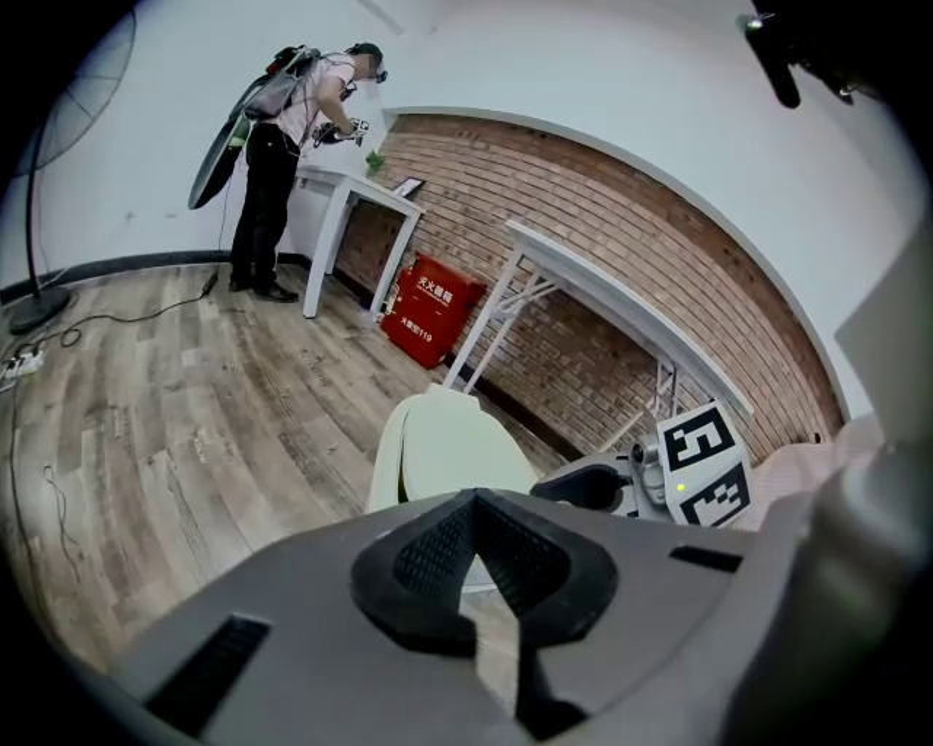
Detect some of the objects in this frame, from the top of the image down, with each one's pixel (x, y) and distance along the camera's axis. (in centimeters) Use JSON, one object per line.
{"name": "white wooden table", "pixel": [343, 190], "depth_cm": 72.6}
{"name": "white folding table", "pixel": [559, 267], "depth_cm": 52.4}
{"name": "red fire extinguisher box", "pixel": [433, 303], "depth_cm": 107.6}

